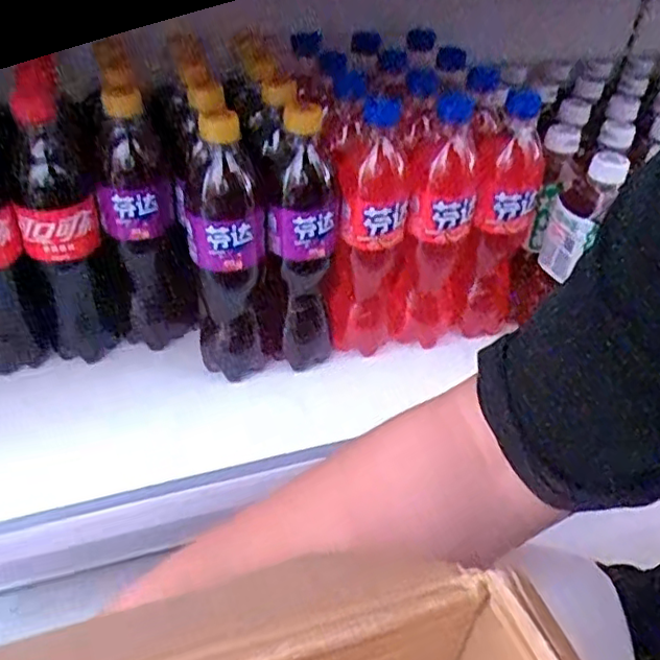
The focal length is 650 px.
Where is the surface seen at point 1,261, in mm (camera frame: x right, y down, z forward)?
(-256, -53, 505)

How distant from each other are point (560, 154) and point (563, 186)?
0.030m

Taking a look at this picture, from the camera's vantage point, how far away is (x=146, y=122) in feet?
1.609

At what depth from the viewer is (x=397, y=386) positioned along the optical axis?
2.217 feet

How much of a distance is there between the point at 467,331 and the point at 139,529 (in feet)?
1.200

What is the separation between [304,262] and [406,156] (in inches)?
4.74

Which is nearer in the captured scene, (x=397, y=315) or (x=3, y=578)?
(x=3, y=578)

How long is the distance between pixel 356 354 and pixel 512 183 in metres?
0.212

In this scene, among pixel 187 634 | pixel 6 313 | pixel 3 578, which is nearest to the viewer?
pixel 187 634

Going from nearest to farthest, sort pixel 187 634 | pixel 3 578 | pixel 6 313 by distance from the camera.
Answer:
pixel 187 634
pixel 3 578
pixel 6 313

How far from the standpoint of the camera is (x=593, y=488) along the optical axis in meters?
0.339

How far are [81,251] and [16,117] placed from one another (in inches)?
4.99

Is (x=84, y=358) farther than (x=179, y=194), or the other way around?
(x=84, y=358)

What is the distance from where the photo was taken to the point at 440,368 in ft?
2.234

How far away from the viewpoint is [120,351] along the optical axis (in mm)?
606

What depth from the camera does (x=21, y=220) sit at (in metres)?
0.491

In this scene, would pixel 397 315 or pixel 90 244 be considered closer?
pixel 90 244

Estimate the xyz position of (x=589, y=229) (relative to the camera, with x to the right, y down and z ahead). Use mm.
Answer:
(219, -85, 547)

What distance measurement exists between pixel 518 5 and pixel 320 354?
1.306ft

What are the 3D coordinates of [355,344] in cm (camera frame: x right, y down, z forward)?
(2.5, 1.4, 62.1)

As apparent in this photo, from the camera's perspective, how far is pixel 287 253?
52.4cm

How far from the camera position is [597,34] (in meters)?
0.717

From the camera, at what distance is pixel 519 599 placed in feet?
0.537
